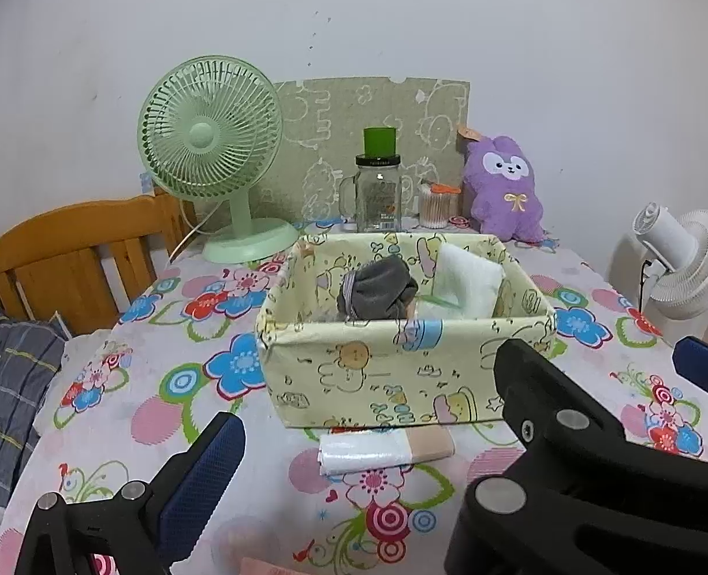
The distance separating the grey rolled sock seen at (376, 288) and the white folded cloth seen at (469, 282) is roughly 9 cm.
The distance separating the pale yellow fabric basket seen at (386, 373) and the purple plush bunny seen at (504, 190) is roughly 47 cm.
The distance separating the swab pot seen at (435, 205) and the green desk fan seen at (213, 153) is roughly 38 cm.
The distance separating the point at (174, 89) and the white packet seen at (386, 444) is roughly 49 cm.
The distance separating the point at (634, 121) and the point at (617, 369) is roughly 69 cm.
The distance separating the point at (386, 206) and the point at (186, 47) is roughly 53 cm.
